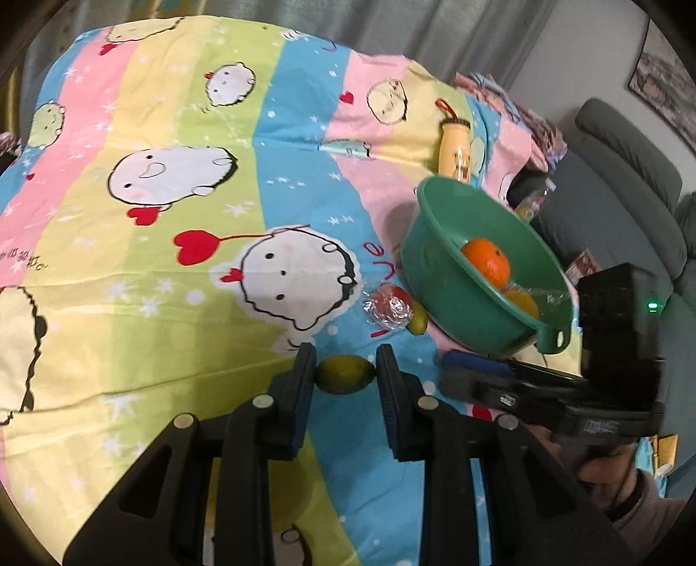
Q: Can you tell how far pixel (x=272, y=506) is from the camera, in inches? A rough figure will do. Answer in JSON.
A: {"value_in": 4}
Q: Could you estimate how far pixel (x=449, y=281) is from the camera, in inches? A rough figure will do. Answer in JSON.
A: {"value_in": 7}
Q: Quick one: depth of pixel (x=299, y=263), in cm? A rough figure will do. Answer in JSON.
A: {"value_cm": 22}
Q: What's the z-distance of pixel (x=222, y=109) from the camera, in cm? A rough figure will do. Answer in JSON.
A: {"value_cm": 31}
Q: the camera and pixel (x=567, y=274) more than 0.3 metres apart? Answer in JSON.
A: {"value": true}
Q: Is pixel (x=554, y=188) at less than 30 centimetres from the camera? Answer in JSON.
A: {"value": false}
